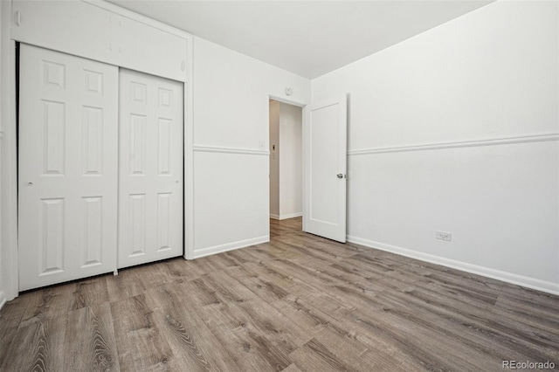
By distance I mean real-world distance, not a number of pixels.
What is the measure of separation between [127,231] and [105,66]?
1.54m

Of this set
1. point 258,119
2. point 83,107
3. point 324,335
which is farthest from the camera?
point 258,119

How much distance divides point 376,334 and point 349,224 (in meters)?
2.05

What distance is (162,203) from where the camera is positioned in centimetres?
249

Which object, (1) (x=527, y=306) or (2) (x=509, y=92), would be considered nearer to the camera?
(1) (x=527, y=306)

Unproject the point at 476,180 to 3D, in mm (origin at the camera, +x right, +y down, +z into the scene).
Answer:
(1882, -54, 2236)

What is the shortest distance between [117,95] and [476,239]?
3653mm

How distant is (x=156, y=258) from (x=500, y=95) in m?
3.67

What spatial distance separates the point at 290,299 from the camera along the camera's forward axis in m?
1.76

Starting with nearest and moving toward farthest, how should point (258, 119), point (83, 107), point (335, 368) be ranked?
point (335, 368)
point (83, 107)
point (258, 119)

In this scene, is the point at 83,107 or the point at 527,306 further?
the point at 83,107

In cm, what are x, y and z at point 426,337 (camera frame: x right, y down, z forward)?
(85, 87, 134)

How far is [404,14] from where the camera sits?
89.8 inches

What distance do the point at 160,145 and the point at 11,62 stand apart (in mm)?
1139

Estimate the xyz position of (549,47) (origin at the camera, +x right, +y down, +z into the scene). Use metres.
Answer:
(2.18, -1.12, 1.88)

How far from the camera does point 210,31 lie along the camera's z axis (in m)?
2.57

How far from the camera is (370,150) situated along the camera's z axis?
309cm

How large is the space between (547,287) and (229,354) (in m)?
2.51

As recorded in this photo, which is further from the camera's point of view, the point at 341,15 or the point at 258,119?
the point at 258,119

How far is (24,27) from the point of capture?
1.78 meters

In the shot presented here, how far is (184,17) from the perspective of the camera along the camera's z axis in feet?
7.66

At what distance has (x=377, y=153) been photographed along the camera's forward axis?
3.03 meters

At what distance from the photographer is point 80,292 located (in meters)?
1.85
